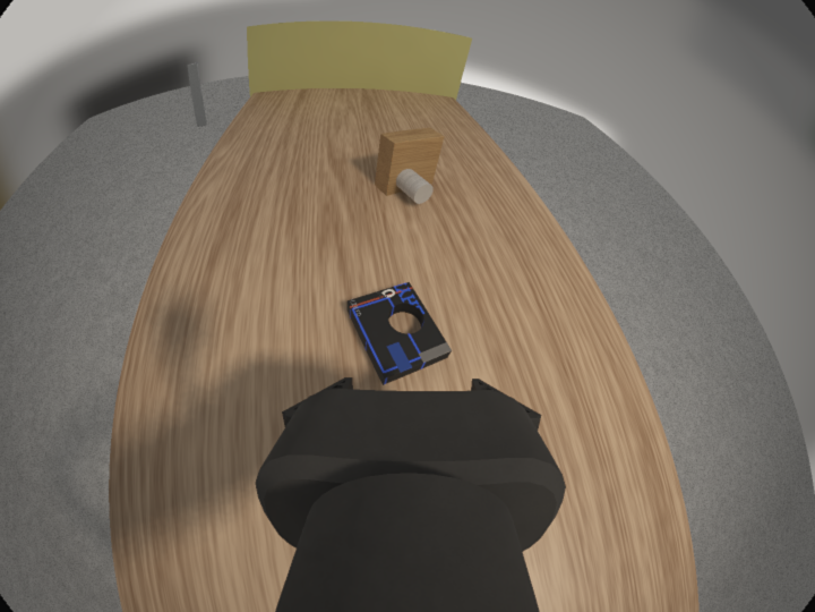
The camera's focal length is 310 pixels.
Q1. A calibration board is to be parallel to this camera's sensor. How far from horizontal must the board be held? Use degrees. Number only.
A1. 36

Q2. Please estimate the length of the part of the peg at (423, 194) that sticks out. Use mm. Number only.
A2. 42

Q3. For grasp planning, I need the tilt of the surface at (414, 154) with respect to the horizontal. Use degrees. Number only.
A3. 90

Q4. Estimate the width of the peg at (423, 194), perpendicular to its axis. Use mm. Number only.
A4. 31

